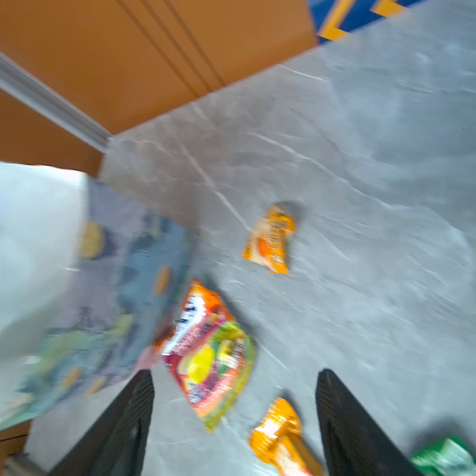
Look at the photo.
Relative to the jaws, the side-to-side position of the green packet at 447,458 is 0.175 m to the right.
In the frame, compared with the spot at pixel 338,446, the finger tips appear higher.
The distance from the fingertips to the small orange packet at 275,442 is 0.265 m.
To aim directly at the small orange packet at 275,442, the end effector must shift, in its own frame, down.
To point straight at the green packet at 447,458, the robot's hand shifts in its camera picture down.
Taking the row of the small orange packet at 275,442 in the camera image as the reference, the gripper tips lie above it.
